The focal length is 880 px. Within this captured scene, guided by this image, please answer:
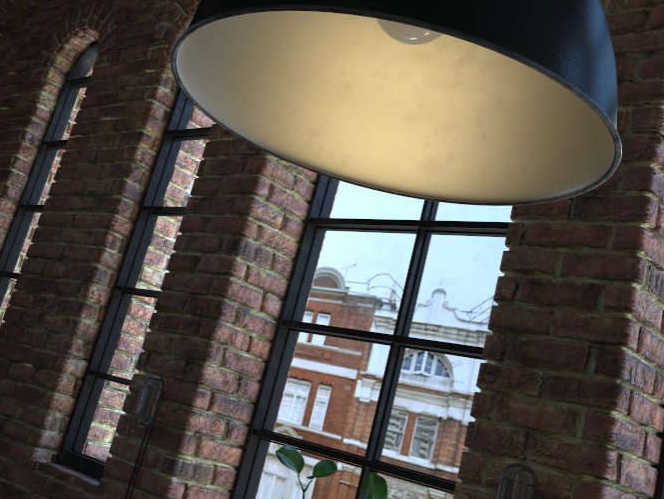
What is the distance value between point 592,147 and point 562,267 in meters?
0.91

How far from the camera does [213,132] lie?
2.94 meters

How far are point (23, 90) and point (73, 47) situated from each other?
0.32 meters

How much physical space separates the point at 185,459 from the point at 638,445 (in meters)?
1.26

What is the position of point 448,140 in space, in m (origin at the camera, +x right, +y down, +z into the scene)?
(0.17, -0.16, 1.28)

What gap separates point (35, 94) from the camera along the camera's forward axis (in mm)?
3921

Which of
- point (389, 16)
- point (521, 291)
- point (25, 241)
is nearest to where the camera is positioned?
point (389, 16)

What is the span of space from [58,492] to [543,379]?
1.66 meters

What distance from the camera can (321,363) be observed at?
8.82 feet

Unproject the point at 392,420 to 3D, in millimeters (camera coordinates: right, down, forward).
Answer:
(164, 461, 2460)

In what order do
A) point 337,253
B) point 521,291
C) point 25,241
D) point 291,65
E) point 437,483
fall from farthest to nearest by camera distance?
point 25,241, point 337,253, point 437,483, point 521,291, point 291,65

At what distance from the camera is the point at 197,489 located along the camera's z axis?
258 centimetres

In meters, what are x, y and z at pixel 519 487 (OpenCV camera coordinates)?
(0.37, 0.46, 1.80)

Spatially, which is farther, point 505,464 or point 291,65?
point 505,464

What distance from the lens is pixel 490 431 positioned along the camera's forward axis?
6.36 ft

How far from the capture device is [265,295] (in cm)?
276

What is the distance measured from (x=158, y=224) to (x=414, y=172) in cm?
207

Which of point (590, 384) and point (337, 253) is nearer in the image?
point (590, 384)

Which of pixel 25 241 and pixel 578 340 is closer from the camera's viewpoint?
pixel 578 340

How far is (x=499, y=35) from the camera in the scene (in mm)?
805

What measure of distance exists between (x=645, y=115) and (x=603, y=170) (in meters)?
1.01

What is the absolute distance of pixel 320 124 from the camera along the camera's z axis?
4.21 feet

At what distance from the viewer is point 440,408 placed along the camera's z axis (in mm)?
2378
